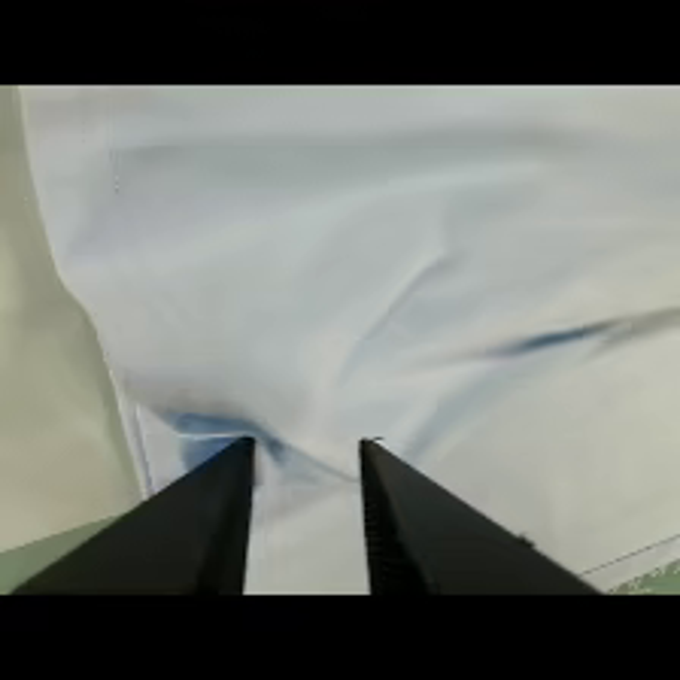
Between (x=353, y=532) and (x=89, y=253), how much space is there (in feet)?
0.486

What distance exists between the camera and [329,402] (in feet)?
0.834

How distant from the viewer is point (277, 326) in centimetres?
23.4

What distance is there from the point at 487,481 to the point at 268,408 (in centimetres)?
10.9

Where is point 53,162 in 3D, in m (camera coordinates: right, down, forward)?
(-0.068, -0.049, 0.189)

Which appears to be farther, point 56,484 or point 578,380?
point 578,380

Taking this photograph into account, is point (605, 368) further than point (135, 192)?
Yes

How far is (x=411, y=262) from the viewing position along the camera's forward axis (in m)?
0.244

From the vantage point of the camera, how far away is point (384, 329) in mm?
250

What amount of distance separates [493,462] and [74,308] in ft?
0.584

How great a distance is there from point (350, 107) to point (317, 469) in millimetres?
125

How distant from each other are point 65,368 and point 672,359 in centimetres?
25.2

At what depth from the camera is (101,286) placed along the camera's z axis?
0.207 m

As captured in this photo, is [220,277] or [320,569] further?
[320,569]

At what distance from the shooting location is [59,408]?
21.6 cm

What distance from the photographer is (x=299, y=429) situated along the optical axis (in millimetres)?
254

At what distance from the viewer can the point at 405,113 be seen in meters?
0.222

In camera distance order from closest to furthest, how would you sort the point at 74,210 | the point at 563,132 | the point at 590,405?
the point at 74,210, the point at 563,132, the point at 590,405

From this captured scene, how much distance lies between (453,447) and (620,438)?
0.090 metres

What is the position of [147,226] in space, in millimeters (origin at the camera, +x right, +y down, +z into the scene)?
(-48, -35, 205)

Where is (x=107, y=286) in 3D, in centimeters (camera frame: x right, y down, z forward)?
(-5.9, -1.8, 20.7)

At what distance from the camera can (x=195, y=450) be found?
0.787ft

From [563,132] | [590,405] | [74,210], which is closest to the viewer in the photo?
[74,210]
